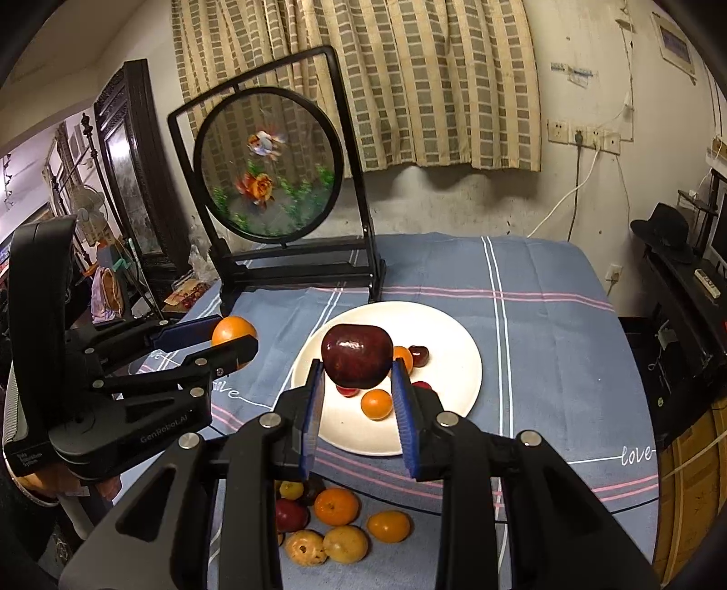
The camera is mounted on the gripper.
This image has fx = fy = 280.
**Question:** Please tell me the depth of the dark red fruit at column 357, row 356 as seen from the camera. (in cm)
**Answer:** 11.9 cm

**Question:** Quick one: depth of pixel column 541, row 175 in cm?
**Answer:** 81.9 cm

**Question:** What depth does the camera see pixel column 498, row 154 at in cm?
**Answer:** 72.1 cm

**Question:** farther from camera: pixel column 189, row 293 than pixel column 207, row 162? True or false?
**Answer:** true

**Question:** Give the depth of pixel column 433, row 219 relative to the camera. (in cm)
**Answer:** 110.5 cm

